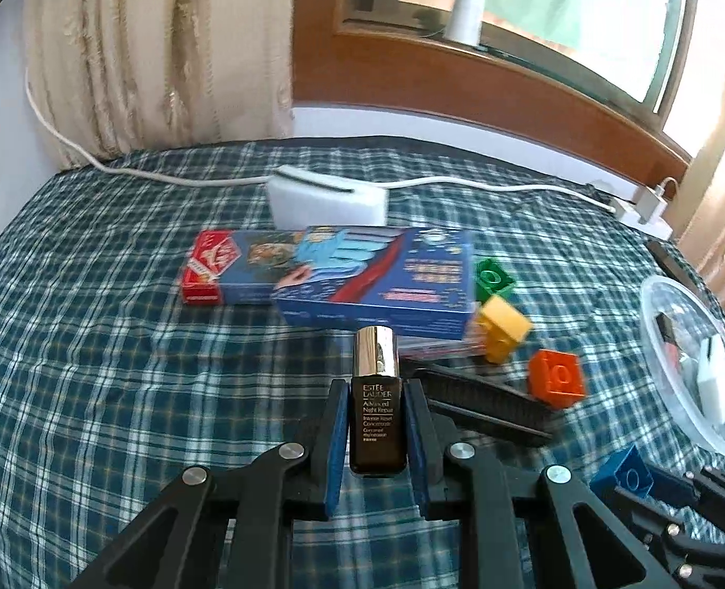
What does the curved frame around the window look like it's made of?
It looks like it's made of reddish-brown wood.
Give me the range from the camera to the dark serum bottle at (x=378, y=417). Give it in metres.
0.106 m.
Camera-to-black comb at (x=483, y=412) range? Give it in metres.
0.154 m.
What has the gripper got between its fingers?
a small dark Estée Lauder bottle
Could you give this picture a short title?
Robot Gripper Above a Cluttered Plaid Tablecloth
